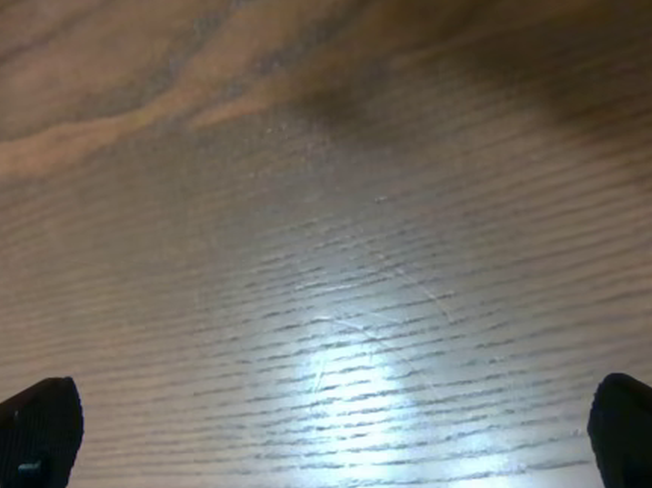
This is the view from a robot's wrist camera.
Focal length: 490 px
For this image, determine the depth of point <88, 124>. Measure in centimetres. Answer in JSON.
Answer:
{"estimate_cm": 19.5}
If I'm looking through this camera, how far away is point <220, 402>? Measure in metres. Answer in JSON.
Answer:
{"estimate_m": 0.205}
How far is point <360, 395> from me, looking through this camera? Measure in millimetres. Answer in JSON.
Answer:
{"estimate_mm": 185}
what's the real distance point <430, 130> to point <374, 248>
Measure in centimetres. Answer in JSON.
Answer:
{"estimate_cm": 4.4}
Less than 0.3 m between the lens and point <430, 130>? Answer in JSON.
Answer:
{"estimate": true}
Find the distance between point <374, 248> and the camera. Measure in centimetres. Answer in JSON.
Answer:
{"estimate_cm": 17.2}
